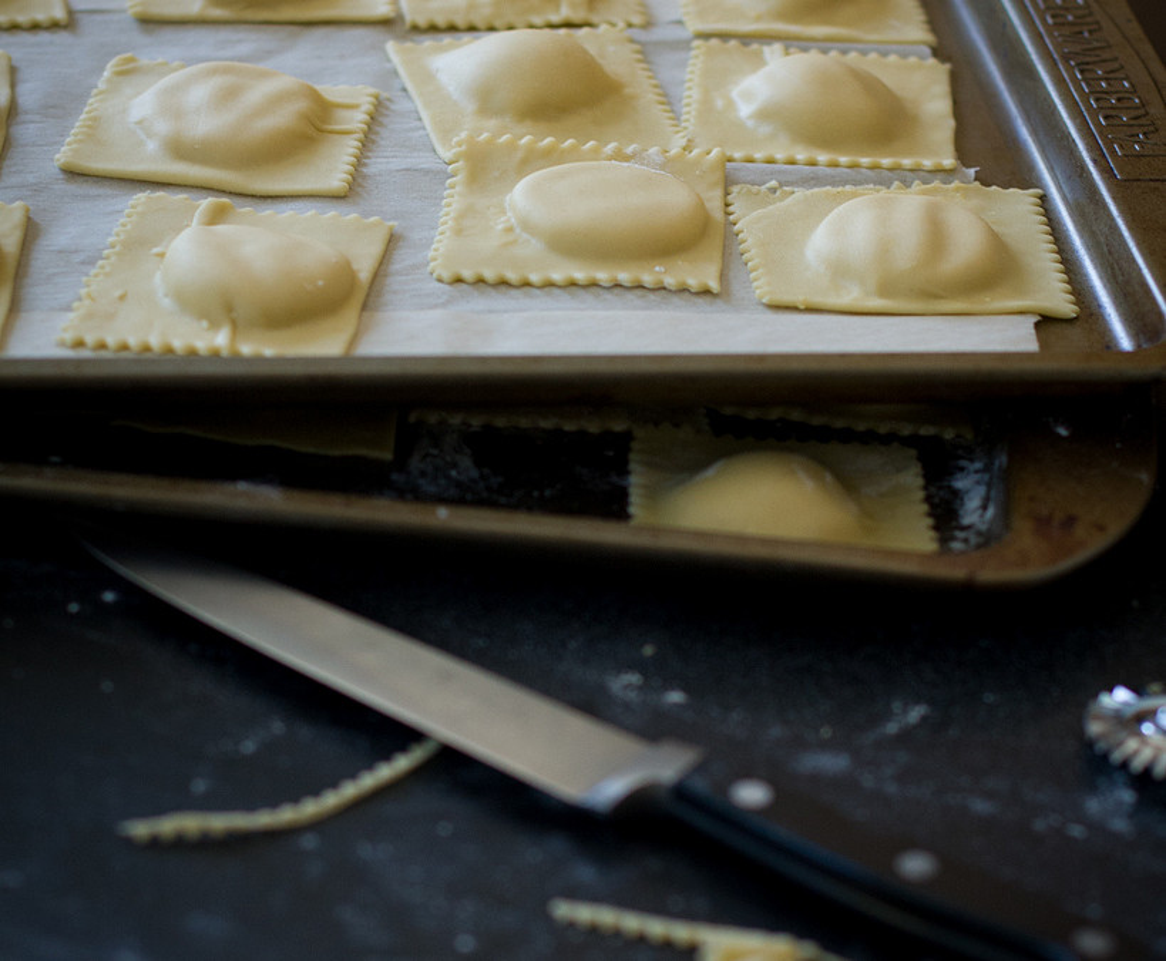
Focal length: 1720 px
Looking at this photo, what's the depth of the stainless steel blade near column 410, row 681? 29.2 centimeters.
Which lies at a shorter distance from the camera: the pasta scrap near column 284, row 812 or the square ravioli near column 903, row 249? The pasta scrap.
